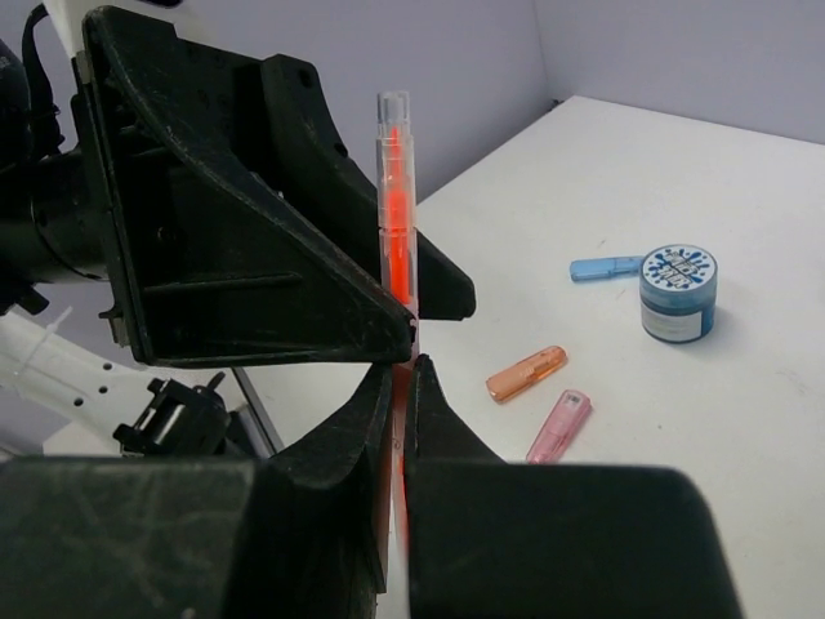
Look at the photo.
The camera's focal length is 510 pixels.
Physically, the jar at (679,292) is about 9.1cm in length.
The image puts the pen at (397,219) at a depth of 12.8cm.
The range from the camera to the jar at (679,292) is 43.0cm.
